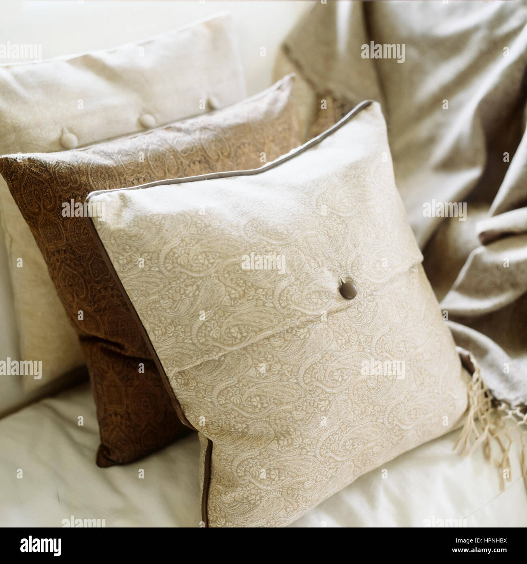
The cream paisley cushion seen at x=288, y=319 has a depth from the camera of 37.4in.
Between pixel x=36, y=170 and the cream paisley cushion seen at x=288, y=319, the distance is 14.7in.
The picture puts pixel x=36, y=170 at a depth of 39.2in.
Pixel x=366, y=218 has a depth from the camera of 40.6in.
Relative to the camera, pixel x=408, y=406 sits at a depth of 40.9in.
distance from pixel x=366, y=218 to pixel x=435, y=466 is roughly 14.5in
